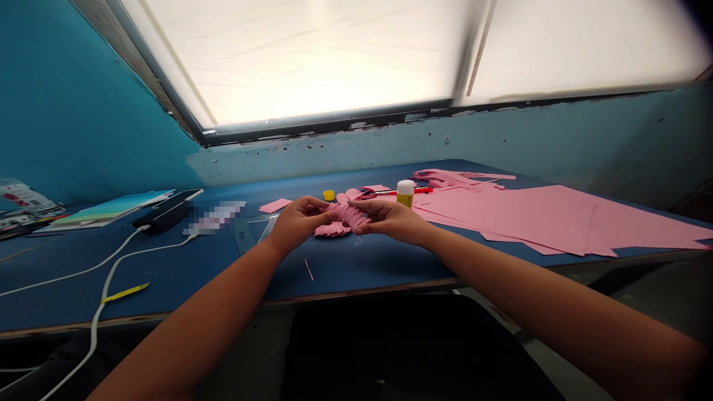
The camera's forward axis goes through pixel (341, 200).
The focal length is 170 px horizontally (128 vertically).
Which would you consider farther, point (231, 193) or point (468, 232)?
point (231, 193)

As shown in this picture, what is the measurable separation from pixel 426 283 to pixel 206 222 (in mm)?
527

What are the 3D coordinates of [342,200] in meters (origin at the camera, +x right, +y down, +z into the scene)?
(0.002, 0.000, 0.467)

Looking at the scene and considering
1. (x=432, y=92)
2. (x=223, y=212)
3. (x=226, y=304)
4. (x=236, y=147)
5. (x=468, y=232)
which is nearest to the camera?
(x=226, y=304)

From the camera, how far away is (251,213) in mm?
472

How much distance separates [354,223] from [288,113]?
24.15 inches

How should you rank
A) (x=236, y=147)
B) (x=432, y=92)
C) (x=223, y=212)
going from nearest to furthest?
(x=223, y=212) → (x=432, y=92) → (x=236, y=147)

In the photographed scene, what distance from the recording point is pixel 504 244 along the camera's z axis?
0.893ft

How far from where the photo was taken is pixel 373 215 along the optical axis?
27.6 centimetres

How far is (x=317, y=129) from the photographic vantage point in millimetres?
672

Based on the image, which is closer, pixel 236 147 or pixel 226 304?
pixel 226 304

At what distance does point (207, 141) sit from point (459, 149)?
105.1 cm

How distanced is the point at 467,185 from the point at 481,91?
0.507 meters

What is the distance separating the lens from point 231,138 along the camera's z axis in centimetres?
67.5

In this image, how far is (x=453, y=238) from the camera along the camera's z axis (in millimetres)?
211

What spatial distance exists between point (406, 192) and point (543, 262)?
21.5 centimetres

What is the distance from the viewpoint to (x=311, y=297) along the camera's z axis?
23.7cm

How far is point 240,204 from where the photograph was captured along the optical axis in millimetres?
520

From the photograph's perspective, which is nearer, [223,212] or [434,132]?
[223,212]

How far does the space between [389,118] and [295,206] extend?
2.105 feet

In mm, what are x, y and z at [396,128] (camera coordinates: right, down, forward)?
(216, -379, 693)

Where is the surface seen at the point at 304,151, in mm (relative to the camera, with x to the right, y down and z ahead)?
(-153, -271, 724)

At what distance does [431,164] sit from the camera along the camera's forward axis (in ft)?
2.708
